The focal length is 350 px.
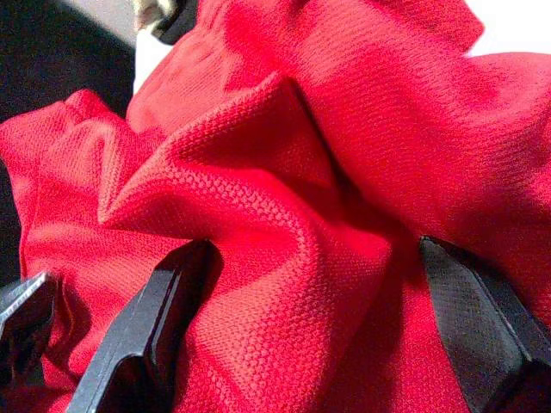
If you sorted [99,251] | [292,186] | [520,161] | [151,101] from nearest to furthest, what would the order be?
1. [520,161]
2. [292,186]
3. [99,251]
4. [151,101]

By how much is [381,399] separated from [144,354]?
0.05m

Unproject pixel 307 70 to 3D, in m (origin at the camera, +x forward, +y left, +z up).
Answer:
(0.080, -0.008, 0.030)

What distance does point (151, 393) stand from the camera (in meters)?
0.07

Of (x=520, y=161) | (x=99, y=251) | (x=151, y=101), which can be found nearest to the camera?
(x=520, y=161)

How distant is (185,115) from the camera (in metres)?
0.11

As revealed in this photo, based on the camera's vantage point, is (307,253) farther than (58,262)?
No

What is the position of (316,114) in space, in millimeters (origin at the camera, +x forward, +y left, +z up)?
(85, -10, 21)

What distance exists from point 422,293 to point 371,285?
0.03 metres

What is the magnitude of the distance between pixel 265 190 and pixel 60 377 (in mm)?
104

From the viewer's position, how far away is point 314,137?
0.294ft

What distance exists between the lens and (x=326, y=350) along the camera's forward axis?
64 millimetres

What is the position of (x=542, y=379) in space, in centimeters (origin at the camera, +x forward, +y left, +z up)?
(6.1, -4.8, -3.2)

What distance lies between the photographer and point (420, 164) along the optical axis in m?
0.08

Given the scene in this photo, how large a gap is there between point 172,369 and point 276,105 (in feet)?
0.20

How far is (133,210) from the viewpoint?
8.0cm

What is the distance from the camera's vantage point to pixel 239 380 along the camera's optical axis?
0.202 ft

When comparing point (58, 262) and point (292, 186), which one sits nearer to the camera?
point (292, 186)

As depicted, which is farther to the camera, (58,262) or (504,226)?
(58,262)

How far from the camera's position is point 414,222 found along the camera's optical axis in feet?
0.31

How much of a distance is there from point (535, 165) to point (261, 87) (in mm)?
57

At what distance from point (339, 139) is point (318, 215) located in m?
0.02

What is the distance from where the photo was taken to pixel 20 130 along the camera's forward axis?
124mm
